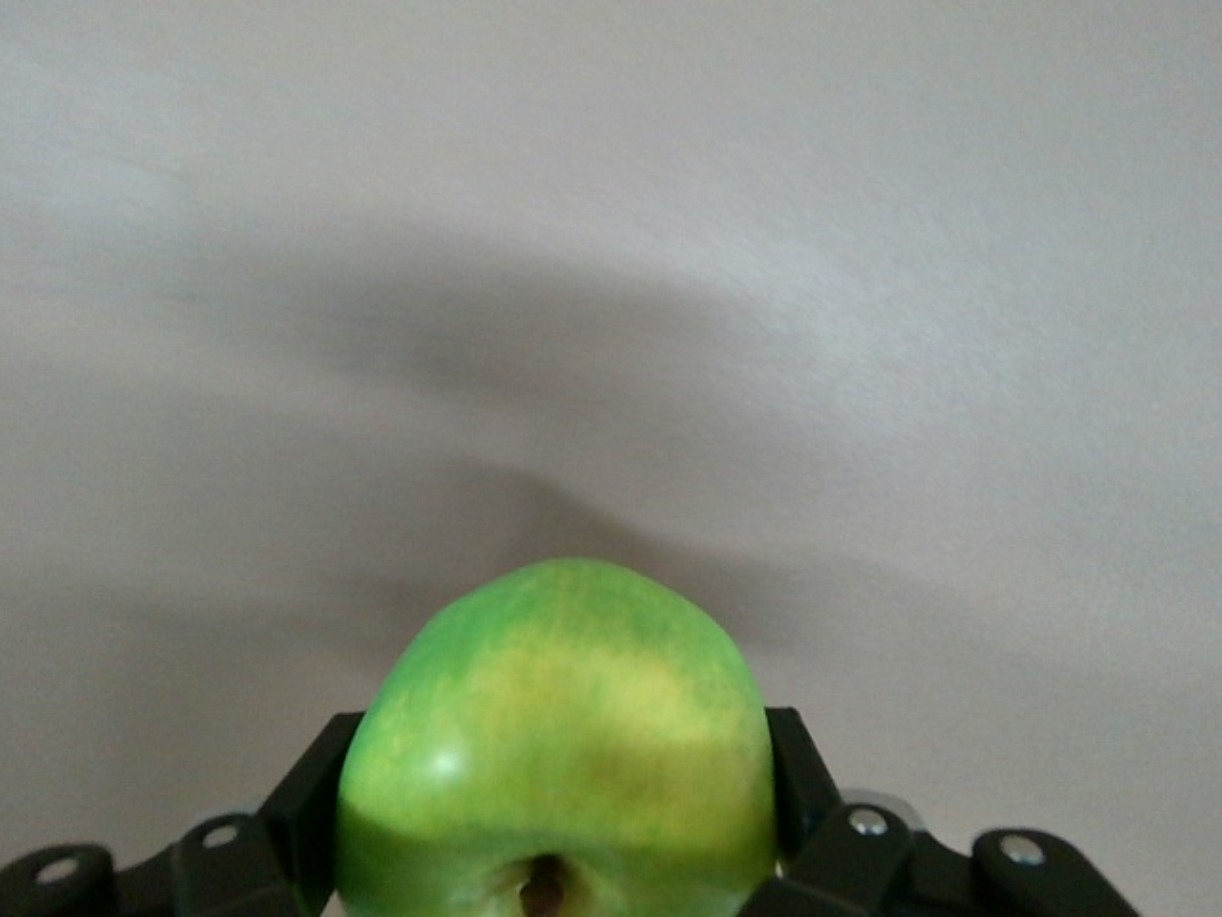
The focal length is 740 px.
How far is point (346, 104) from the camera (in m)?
0.21
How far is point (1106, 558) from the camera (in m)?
0.22
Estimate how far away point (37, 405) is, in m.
0.24
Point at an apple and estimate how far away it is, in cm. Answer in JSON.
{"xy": [562, 749], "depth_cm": 11.4}
